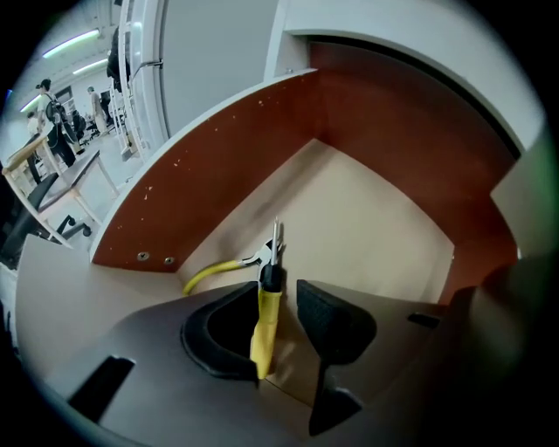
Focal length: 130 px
Input: Could you estimate how far the yellow-handled screwdriver located at (264, 319) is from the camera?
(A) 11.0 centimeters (B) 17.9 centimeters (C) 6.8 centimeters
Output: A
Input: Could you estimate how far the spot at pixel (334, 214) is from the camera?
(A) 13.4 centimeters (B) 50.5 centimeters (C) 26.0 centimeters (D) 6.9 centimeters
Output: A
Input: Could you estimate how far the spot at pixel (189, 276) is from the camera?
(A) 13.0 centimeters (B) 19.6 centimeters (C) 8.6 centimeters
Output: A
Input: Could you estimate how far the spot at pixel (217, 270) is from the camera?
(A) 12.5 centimeters (B) 3.2 centimeters (C) 6.4 centimeters
Output: A
Input: Could you estimate how far the spot at pixel (358, 232) is from the camera?
(A) 24.4 centimeters (B) 12.5 centimeters
Output: B
Input: Could you estimate how far the spot at pixel (320, 323) is from the camera?
(A) 3.9 centimeters (B) 6.8 centimeters
Output: B
Input: What's the depth to the spot at pixel (183, 256)?
(A) 24.8 centimeters (B) 3.6 centimeters (C) 6.9 centimeters (D) 13.1 centimeters
Output: D
Input: The yellow-handled screwdriver located at (264, 319) and the spot at pixel (189, 276): distance?
(A) 9.8 centimeters (B) 17.2 centimeters
Output: A
